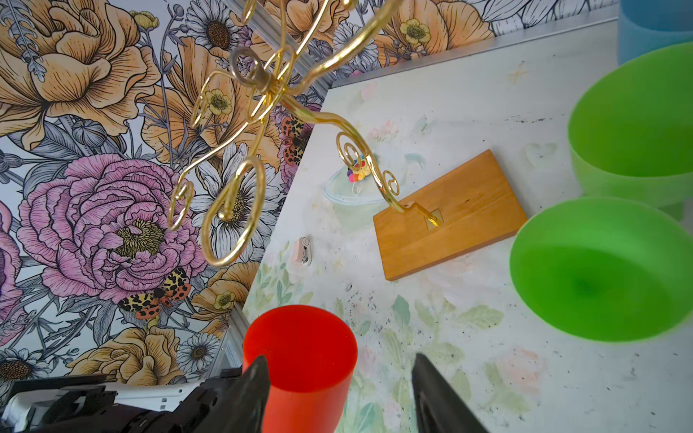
camera range to the point at (472, 132) (centimeters): 39.7
depth of the point at (164, 361) (centimeters): 70.6
the point at (528, 292) depth value (centimeters): 17.3
the point at (548, 174) z distance from camera (centimeters): 31.2
distance camera to the point at (220, 163) (centimeters): 66.8
estimated 3D distance, the point at (472, 132) to the point at (138, 335) (centimeters): 89.8
